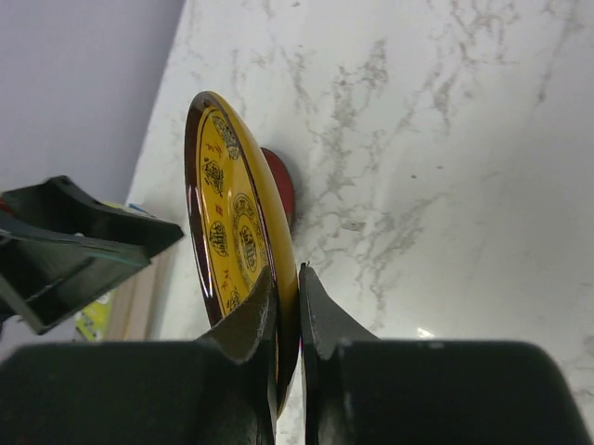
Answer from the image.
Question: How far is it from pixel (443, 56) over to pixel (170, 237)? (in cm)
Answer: Roughly 28.1 cm in a straight line.

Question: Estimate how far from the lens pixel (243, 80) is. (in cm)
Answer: About 48.9 cm.

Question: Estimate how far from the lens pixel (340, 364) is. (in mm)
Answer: I'd estimate 41 mm.

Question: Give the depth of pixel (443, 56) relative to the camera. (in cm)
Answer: 31.3 cm, roughly.

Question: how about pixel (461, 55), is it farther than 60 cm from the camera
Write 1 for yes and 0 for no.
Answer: 0

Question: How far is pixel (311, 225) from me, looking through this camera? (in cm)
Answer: It's roughly 37.9 cm from the lens.

